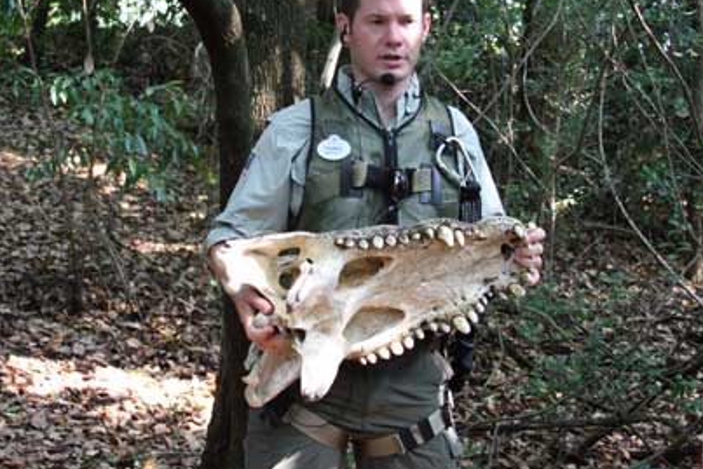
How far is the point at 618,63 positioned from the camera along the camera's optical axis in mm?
4992

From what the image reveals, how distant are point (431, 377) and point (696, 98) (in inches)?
217

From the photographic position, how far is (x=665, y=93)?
27.6ft

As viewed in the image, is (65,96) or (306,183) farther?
(65,96)

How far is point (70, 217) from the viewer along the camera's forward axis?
23.6 ft

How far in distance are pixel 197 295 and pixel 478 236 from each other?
18.5 feet

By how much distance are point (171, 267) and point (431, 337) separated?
5.95 meters

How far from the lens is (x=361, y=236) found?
245 cm

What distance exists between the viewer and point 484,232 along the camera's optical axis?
101 inches

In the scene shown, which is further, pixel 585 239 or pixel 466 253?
pixel 585 239

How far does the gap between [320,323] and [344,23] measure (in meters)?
0.82

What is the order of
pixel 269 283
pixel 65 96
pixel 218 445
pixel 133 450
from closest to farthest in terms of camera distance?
1. pixel 269 283
2. pixel 218 445
3. pixel 133 450
4. pixel 65 96

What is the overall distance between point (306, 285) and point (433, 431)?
20.7 inches

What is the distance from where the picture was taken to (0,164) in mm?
10038

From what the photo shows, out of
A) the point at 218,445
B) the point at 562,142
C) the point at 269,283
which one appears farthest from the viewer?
the point at 562,142

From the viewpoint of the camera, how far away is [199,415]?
585 cm

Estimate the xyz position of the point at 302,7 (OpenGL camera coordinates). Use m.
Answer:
(-0.18, 0.81, -3.52)

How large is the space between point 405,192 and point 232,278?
0.51 m

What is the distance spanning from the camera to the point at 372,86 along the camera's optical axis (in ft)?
8.62

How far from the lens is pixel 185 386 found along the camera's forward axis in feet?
20.8

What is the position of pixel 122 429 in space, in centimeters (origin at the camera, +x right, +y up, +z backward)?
(-126, -108, -551)

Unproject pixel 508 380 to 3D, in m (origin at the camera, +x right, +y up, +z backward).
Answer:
(1.01, -0.95, -6.47)

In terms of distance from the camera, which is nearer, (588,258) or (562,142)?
(562,142)
